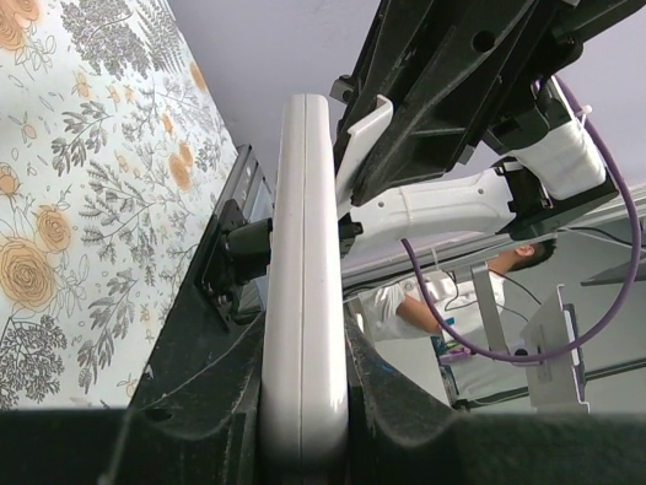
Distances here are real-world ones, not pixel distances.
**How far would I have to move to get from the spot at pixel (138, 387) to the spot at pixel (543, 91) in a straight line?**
33.9 cm

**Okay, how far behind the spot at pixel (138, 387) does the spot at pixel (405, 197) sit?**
20.3 cm

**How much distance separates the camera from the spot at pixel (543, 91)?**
32.5 cm

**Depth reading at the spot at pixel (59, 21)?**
37.3 cm

